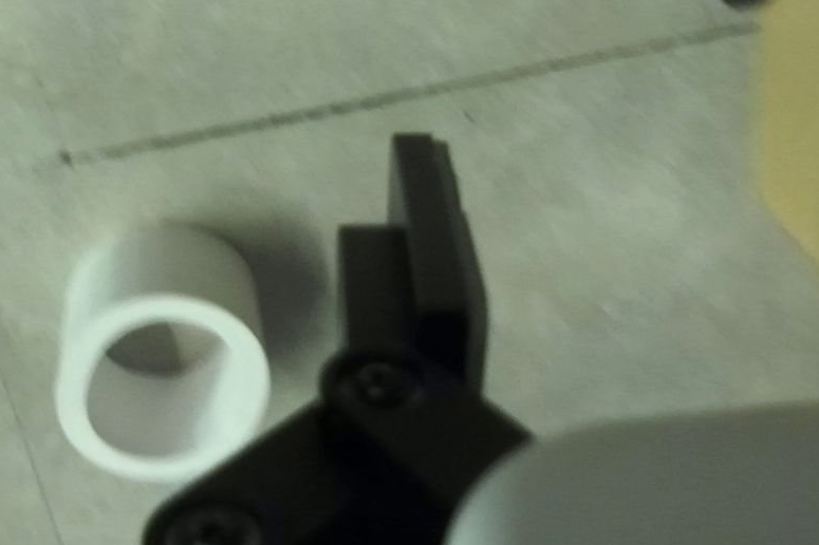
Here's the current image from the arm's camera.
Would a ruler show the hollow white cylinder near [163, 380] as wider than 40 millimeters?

Yes.

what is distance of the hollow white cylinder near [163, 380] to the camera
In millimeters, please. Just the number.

377

